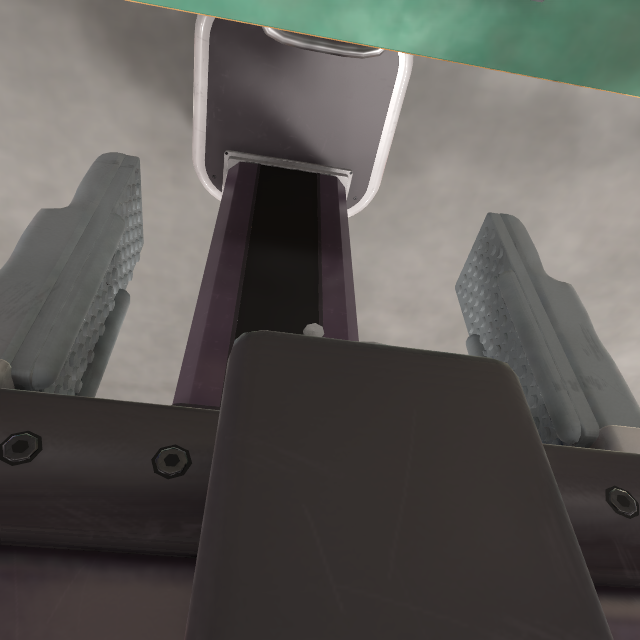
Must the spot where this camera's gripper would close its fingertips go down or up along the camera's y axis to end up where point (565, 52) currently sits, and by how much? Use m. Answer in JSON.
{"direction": "up", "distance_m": 0.204}

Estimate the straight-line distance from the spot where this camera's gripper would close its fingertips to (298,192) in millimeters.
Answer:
929

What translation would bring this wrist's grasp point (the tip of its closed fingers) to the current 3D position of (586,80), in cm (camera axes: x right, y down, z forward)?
(24.0, -18.7, 33.2)

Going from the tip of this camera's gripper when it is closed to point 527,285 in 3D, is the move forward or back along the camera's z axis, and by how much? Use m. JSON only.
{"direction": "back", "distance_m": 0.027}

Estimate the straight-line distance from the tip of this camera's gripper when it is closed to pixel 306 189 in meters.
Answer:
0.94

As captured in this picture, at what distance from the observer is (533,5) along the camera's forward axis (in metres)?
0.45

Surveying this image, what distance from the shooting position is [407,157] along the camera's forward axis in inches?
54.75

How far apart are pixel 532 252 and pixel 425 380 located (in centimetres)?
9.8

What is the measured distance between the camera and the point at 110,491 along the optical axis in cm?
6.4

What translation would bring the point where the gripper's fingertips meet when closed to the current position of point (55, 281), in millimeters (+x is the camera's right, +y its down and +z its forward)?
(-47, 19, -55)

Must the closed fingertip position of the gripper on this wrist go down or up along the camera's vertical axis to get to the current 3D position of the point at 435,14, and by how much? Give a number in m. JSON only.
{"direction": "up", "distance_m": 0.226}

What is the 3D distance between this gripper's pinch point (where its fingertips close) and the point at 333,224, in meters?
0.85

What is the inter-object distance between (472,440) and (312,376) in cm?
1.6

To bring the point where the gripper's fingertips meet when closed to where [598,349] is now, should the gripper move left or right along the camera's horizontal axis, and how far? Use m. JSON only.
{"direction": "right", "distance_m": 0.061}

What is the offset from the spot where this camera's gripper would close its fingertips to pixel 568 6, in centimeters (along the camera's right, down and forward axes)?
(20.6, -23.0, 29.2)

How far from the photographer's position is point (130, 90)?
4.174 feet

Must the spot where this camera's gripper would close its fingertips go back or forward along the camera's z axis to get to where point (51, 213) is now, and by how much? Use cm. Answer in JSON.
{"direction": "back", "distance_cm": 4.1}

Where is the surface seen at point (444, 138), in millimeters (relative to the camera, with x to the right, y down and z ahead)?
(309, -450, 1357)

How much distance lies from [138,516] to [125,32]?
1360 millimetres

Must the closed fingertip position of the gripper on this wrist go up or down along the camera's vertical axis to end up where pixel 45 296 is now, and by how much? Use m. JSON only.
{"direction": "down", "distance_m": 0.022}
